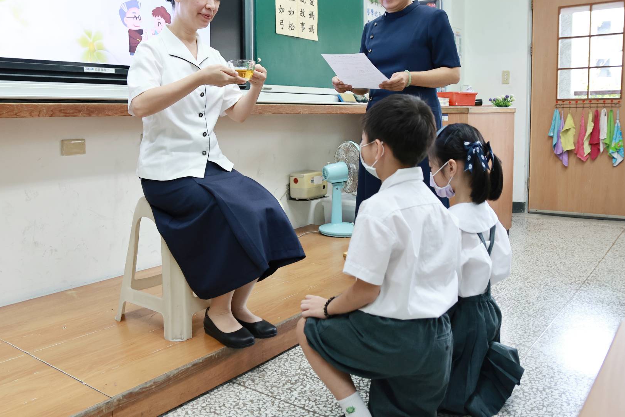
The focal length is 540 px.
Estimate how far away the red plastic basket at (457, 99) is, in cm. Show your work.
Edge pixels: (438, 96), (475, 97)
True span ≈ 27.0 cm
Span in the image = √((475 - 438)² + (97 - 96)²) = 37 px
Depth = focal length × true span / span in the image = 540 × 27.0 / 37 = 394.1 cm
